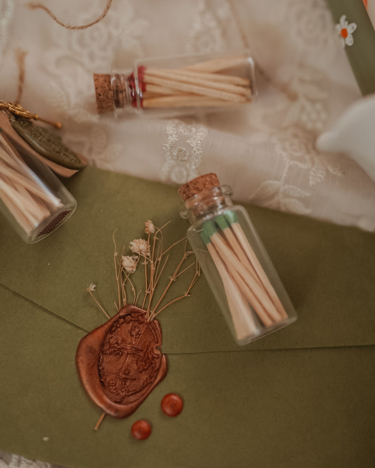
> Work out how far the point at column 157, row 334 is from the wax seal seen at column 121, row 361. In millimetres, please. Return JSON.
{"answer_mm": 16}
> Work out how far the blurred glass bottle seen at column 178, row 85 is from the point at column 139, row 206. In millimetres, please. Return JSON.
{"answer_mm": 49}
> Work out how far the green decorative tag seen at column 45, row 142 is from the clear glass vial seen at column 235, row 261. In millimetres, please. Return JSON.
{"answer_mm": 84}
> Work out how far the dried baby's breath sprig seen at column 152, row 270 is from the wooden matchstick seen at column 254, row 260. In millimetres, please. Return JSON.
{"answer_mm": 40}
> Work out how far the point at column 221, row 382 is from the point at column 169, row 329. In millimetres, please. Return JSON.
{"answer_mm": 27}
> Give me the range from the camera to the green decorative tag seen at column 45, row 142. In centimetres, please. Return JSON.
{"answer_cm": 19.5}
